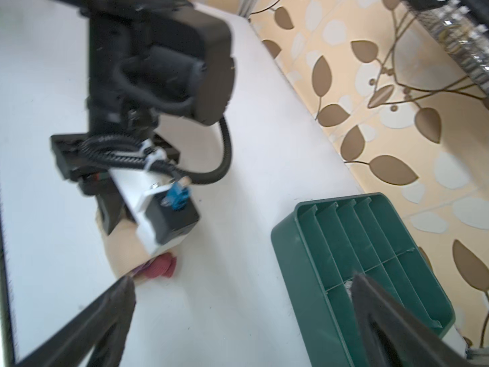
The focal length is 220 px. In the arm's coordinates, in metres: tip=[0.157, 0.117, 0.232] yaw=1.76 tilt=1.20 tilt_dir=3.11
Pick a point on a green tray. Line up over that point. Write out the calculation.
Green tray: pixel (344, 236)
Where the gripper would land: (140, 329)
Error right in the image ≈ 0.291 m
Error up in the image ≈ 0.128 m
Image right, in the arm's axes = (cos(yaw), sin(yaw)) = (cos(1.76), sin(1.76)) = (-0.188, 0.982)
Image up, in the arm's axes = (-sin(yaw), cos(yaw)) = (-0.982, -0.188)
Move = error right · image right + error up · image up = 0.291 · (-0.188, 0.982) + 0.128 · (-0.982, -0.188) = (-0.180, 0.262) m
New position = tip + move = (0.157, 0.117) + (-0.180, 0.262) = (-0.023, 0.379) m
Distance to move = √((-0.180)² + 0.262²) = 0.318 m
Lined up already (within 0.02 m)? 0.318 ≥ 0.02, so no
